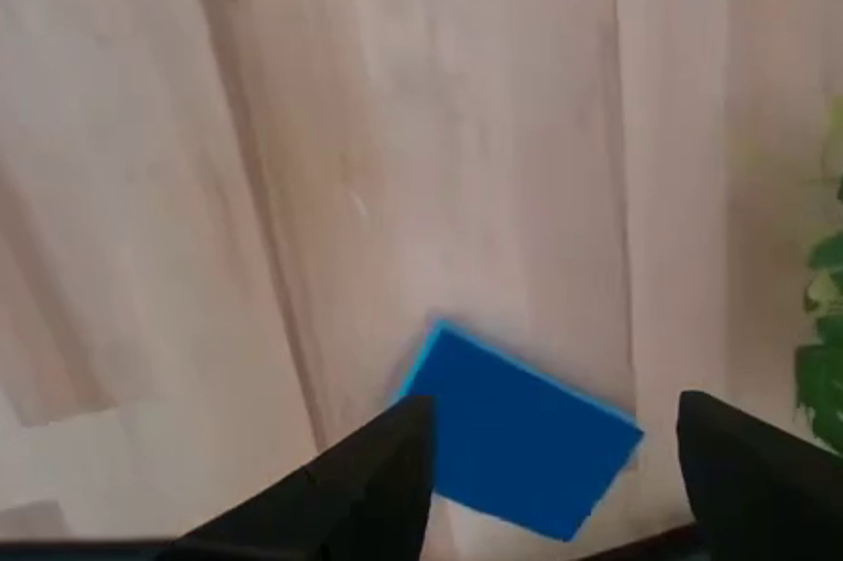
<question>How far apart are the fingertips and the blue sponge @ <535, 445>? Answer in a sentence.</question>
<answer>The fingertips are 0.155 m from the blue sponge @ <535, 445>.</answer>
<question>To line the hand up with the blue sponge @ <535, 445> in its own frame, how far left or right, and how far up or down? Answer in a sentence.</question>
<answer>To line the gripper up with the blue sponge @ <535, 445> in its own frame, it should move 0.002 m to the right and 0.085 m down.</answer>
